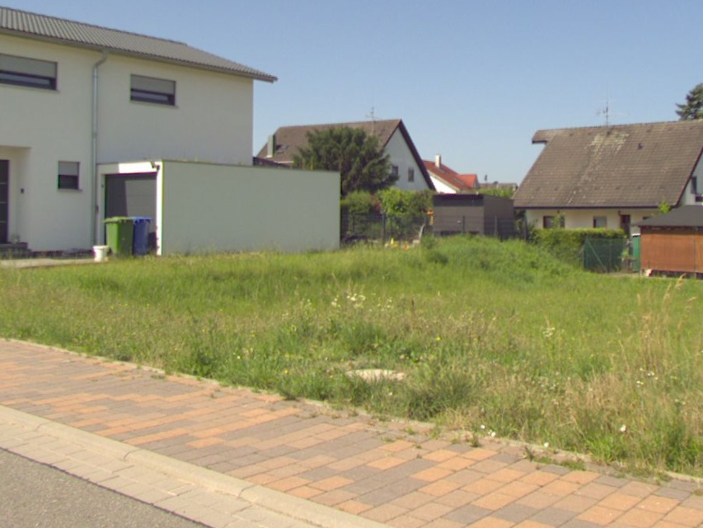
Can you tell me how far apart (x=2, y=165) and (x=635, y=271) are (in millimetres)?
27149

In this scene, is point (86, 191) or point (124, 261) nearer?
point (124, 261)

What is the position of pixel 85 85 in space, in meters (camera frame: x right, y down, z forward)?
(-7.39, -4.81, 22.44)

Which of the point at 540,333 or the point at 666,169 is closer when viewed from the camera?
the point at 540,333

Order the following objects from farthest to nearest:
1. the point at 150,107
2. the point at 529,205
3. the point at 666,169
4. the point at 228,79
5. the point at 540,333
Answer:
the point at 529,205, the point at 666,169, the point at 228,79, the point at 150,107, the point at 540,333

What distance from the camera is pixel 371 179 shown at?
57.1 meters

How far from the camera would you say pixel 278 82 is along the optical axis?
2707 cm

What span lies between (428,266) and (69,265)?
465 inches

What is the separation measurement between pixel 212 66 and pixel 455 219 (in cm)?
1310

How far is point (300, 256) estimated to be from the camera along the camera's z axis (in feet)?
82.0

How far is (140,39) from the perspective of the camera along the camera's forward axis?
2872 centimetres

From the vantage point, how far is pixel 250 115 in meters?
27.1

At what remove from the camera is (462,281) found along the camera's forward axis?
26.7m

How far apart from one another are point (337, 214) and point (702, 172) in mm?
37441

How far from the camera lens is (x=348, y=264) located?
2345cm

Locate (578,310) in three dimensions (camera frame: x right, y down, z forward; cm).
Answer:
(638, 123, 2327)

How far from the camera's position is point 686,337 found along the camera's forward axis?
18.5 meters

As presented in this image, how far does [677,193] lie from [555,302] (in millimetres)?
30338

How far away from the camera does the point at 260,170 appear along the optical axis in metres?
27.9

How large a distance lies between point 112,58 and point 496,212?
17.7 meters

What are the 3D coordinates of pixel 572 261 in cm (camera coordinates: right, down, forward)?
(940, -17, 3515)

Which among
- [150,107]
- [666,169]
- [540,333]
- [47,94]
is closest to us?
[540,333]

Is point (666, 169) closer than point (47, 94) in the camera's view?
No
